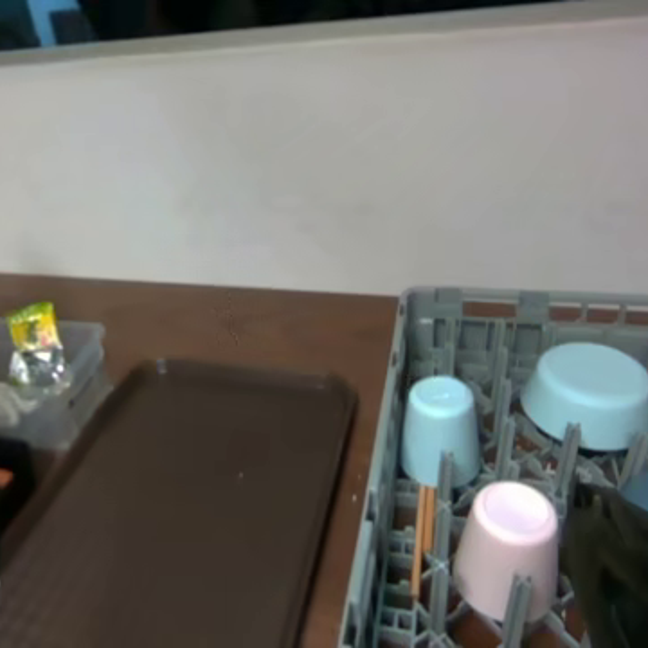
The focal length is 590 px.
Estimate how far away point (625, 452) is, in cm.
53.1
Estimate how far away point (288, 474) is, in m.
0.605
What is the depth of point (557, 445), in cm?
56.8
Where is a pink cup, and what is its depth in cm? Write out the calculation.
Position in the image: (510, 540)
Edge pixels: (505, 481), (505, 603)
Apparent size = 603 - 481 = 122 px
Real size ≈ 8.5 cm
Depth = focal length * real size / apparent size = 590 * 8.5 / 122 = 41.1 cm
